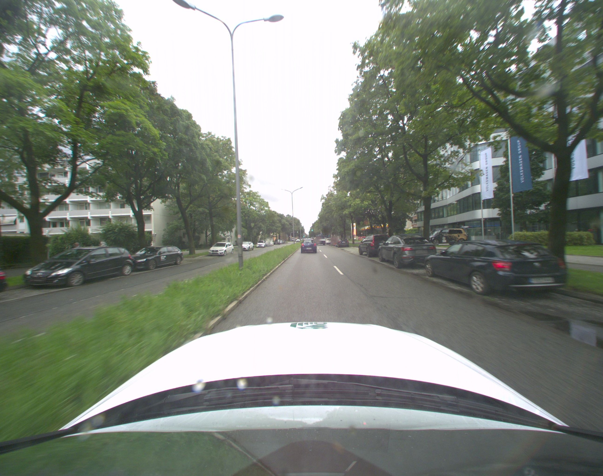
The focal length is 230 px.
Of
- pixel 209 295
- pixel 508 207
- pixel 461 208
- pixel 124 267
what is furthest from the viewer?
pixel 461 208

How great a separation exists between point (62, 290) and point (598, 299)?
16310mm

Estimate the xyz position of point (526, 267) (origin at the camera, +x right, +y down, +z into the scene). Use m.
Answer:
(5.26, 0.73, 5.39)

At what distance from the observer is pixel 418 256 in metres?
10.6

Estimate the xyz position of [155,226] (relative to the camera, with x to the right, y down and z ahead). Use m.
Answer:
(-24.22, -1.63, 36.37)

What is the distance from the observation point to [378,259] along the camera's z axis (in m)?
15.3

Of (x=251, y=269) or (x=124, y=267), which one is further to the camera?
(x=124, y=267)

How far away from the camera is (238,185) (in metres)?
8.87

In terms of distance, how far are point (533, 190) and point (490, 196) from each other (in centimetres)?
299

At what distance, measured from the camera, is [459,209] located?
1972 inches

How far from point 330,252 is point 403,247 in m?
13.3

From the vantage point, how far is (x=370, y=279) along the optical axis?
8280mm

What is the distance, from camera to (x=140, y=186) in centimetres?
2085

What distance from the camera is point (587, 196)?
20293mm

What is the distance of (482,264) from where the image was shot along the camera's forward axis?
5.91m

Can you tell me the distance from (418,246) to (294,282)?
6504mm

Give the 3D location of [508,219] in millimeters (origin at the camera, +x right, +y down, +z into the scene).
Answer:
(20072, -1676, 22358)

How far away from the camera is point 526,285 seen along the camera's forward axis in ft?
17.5

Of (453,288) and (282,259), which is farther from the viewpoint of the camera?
(282,259)

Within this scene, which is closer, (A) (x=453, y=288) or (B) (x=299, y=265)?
(A) (x=453, y=288)

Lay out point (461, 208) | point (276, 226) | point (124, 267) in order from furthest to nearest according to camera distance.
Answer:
1. point (276, 226)
2. point (461, 208)
3. point (124, 267)

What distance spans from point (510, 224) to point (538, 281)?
2371 cm

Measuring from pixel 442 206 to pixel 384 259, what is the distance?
3606cm
